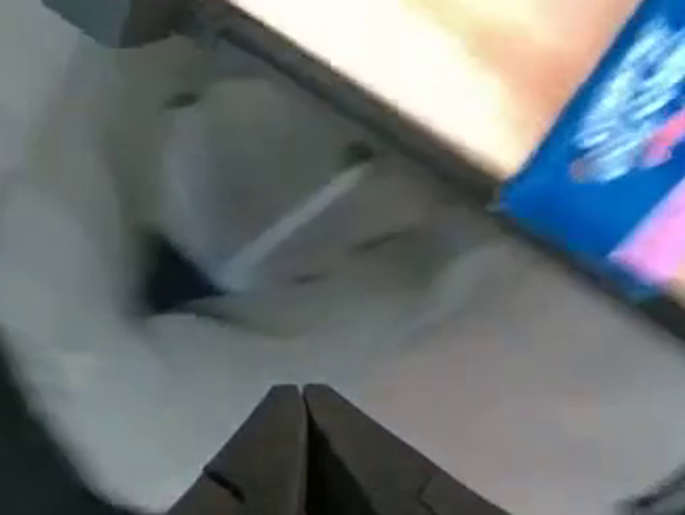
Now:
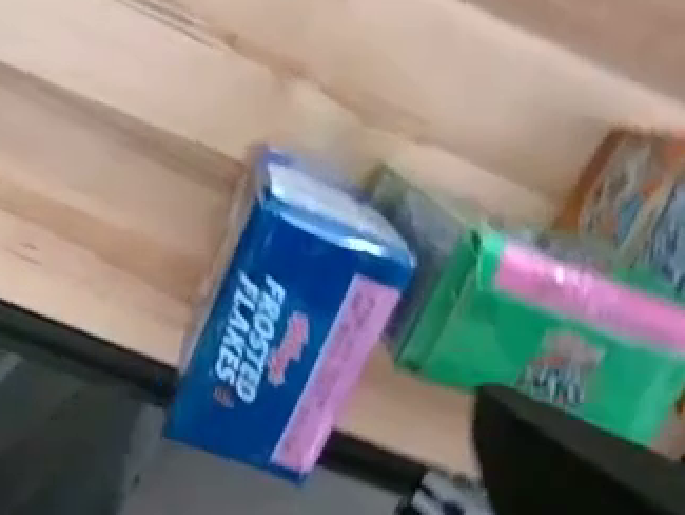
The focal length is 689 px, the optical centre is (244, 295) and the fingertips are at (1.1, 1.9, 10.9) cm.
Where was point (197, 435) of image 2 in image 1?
[537, 207]
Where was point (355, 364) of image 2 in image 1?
out of view
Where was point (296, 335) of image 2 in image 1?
out of view
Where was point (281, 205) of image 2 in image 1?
out of view
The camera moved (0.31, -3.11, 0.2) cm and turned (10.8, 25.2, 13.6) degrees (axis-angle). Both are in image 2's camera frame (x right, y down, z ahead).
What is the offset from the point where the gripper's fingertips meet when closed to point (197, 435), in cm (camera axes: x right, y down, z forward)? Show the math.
Same point in image 1: (537, 207)
Lens distortion: small
Without the rotation = (537, 207) rotated by (-10.8, -25.2, -13.6) degrees = (207, 314)
Disparity in y = 314 − 435 = -121 px
Pixels from centre = 314 − 295 = 19 px
Depth = (focal length × move down − pixels from centre × move ahead) / disparity = (689 × (-3.11) − 19 × 0.2) / (-121) = (-2142.79 − 3.8) / (-121) = -2146.59 / (-121) = 17.7 cm
Right of the camera = (x − centre x) × depth / focal length = (197 − 244) × 17.7 / 689 = -1.2 cm
Down from the camera = (y − centre y) × depth / focal length = (435 − 295) × 17.7 / 689 = 3.6 cm
From the fingertips = (right, down, depth) − fingertips = (-1.2, 3.6, 17.7) − (1.1, 1.9, 10.9) = (-2.3, 1.7, 6.8) cm
If I closed now, would that point be between the fingertips? no
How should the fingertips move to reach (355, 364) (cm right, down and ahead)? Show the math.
Same point in image 1: out of view, so can't triangulate
Depth ≈ 17.3 cm
Right of the camera = (x − centre x) × depth / focal length = (355 − 244) × 17.3 / 689 = 2.8 cm
Down from the camera = (y − centre y) × depth / focal length = (364 − 295) × 17.3 / 689 = 1.7 cm
From the fingertips = (right, down, depth) − fingertips = (2.8, 1.7, 17.3) − (1.1, 1.9, 10.9) = (1.7, -0.2, 6.4) cm
If I closed now, would that point be between the fingertips? no
